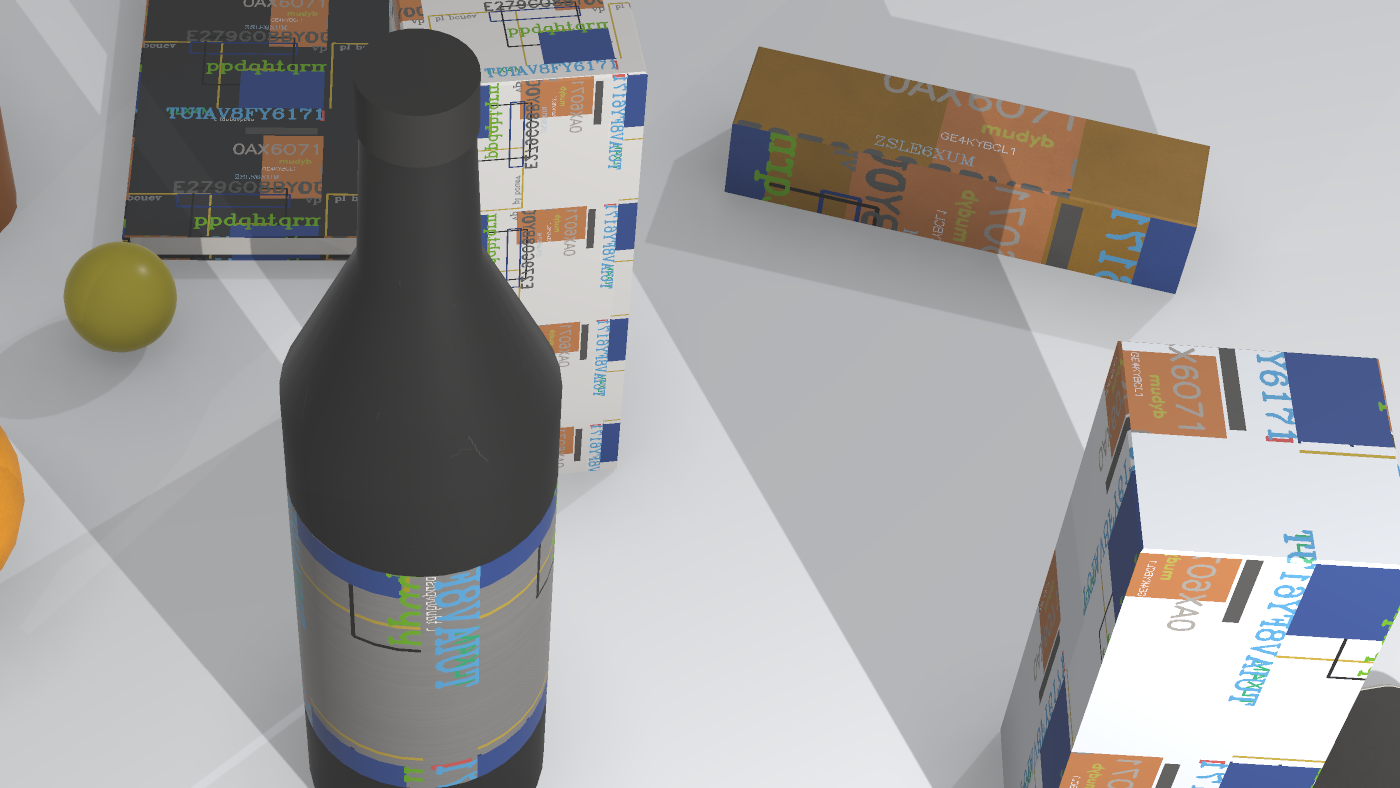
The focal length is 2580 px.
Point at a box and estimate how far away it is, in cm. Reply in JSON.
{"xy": [967, 169], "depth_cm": 97.3}
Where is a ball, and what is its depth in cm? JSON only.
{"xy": [120, 297], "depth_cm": 90.7}
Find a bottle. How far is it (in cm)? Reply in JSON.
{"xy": [422, 460], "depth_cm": 66.7}
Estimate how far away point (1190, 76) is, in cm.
107.3
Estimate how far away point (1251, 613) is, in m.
0.681
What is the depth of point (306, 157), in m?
0.987
